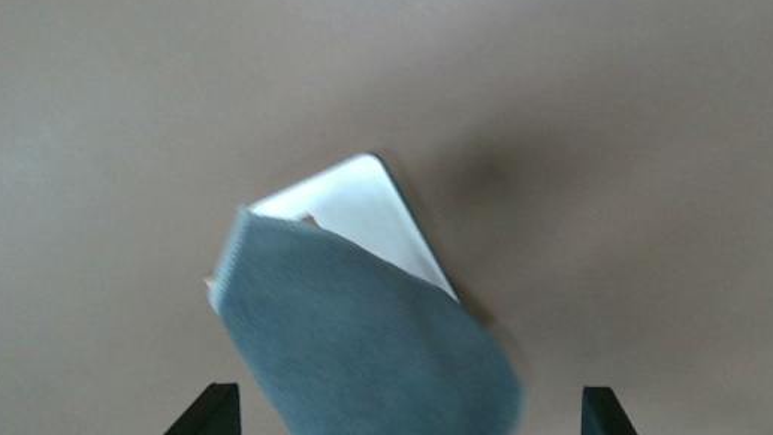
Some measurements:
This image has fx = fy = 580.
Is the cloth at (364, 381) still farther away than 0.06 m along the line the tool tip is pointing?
Yes
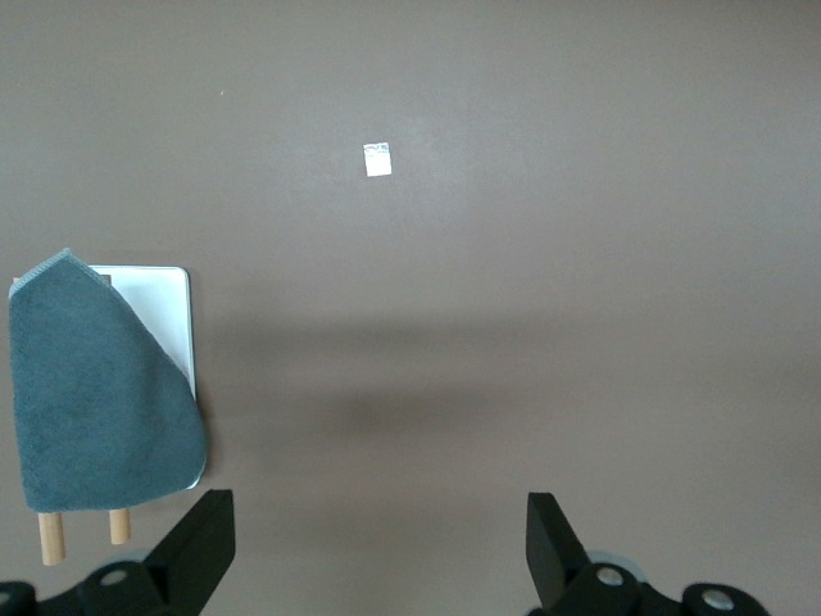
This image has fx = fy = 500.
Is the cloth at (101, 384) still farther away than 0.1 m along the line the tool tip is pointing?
Yes
